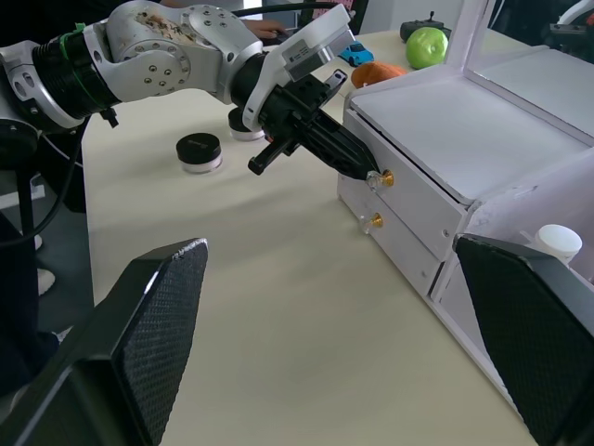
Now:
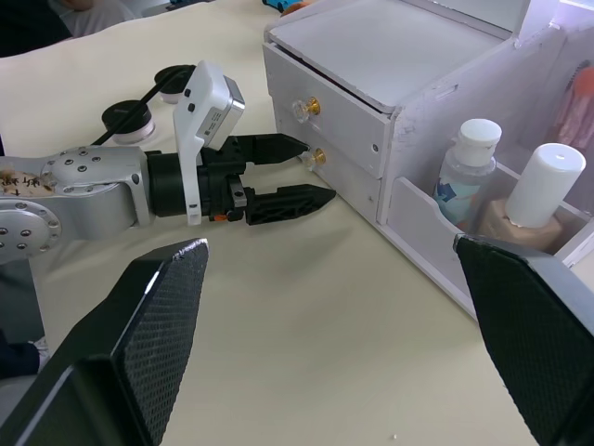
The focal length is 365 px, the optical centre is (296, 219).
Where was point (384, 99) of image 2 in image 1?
[464, 191]
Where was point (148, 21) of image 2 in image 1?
hidden
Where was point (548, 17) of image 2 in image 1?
out of view
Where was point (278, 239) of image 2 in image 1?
[330, 298]
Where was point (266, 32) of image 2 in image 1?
[348, 100]
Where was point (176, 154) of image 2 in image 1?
moved
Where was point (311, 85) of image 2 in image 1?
[388, 158]
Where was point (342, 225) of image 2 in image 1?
[393, 295]
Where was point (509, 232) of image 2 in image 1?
hidden
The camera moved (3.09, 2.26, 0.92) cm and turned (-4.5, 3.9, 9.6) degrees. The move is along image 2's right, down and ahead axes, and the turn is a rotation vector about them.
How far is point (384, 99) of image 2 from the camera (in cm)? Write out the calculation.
Same point in image 1: (464, 191)
Lens distortion: small
Without the rotation = (464, 191) rotated by (4.5, -3.9, -9.6) degrees = (427, 138)
Disparity in x = 427 - 384 = 43 px
Pixels from centre = 427 - 296 = 131 px
Depth = (focal length * move right - pixels from centre * move ahead) / disparity = (365 * 3.09 - 131 * 0.92) / 43 = (1127.85 - 120.52) / 43 = 1007.33 / 43 = 23.4 cm
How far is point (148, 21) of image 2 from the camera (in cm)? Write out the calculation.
Same point in image 1: hidden, so can't triangulate
Depth by eye ≈ 65.4 cm
